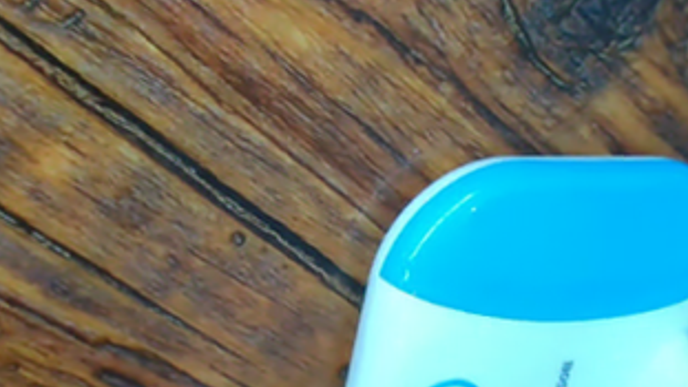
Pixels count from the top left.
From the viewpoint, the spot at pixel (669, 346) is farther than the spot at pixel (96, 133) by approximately 9.7 centimetres.
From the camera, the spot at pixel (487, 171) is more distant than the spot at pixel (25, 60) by 7.0 centimetres.
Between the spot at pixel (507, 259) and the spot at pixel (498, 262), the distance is 0.4 centimetres.
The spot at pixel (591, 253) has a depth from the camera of 36.2 centimetres.
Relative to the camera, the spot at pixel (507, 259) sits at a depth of 34.8 centimetres.
